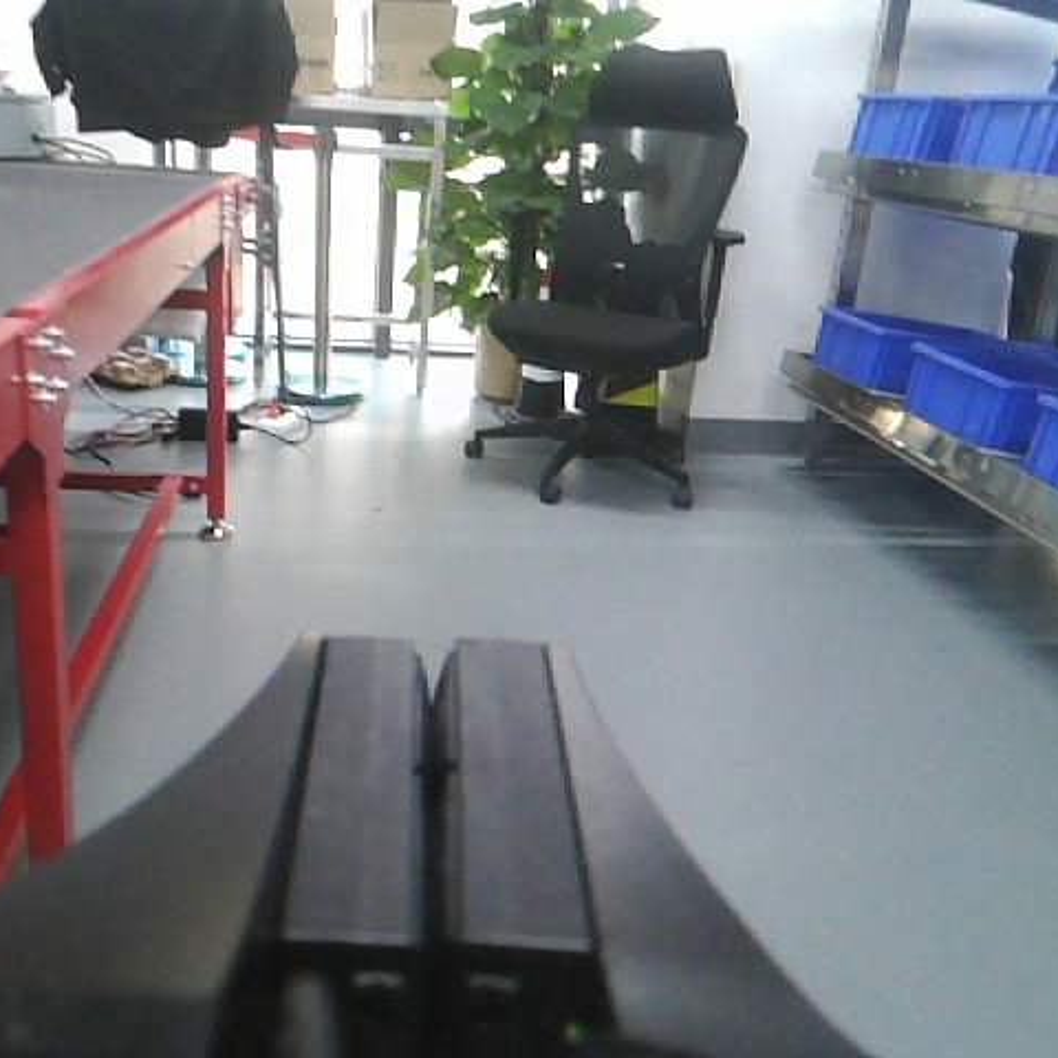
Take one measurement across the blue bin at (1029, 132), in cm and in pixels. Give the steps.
True size ≈ 15.3 cm
Endpoints: (1026, 170), (1033, 95)
Size in pixels = √((1033 − 1026)² + (170 − 95)²) = 75 px
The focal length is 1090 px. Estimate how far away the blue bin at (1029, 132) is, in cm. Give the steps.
Depth = focal length × true size ÷ size in pixels = 1090 × 15.3 ÷ 75 = 222.4 cm
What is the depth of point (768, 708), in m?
1.92
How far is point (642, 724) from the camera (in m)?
1.84
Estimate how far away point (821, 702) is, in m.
1.95
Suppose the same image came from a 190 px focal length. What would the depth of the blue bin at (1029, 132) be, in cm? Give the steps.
Depth = focal length × true size ÷ size in pixels = 190 × 15.3 ÷ 75 = 38.8 cm
